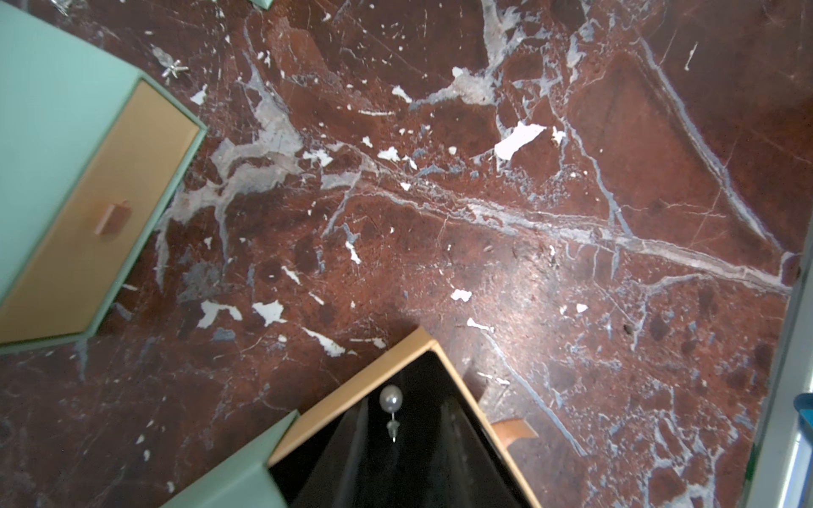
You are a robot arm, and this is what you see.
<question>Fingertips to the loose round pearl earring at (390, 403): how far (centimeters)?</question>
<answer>0.6 cm</answer>
